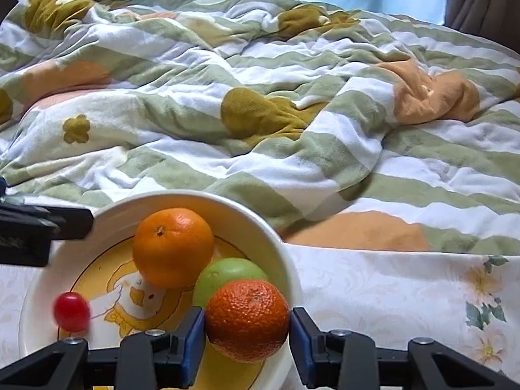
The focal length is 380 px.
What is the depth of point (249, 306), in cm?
13.1
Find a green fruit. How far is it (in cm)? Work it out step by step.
Location: (223, 270)
Edges: (193, 291), (255, 264)
Size in the image = √((255 - 193)² + (291 - 264)²) = 68 px
Actual size ≈ 4.0 cm
Depth = focal length × actual size / size in the image = 380 × 4.0 / 68 = 22.4 cm
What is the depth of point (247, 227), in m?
0.264
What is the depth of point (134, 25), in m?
0.768
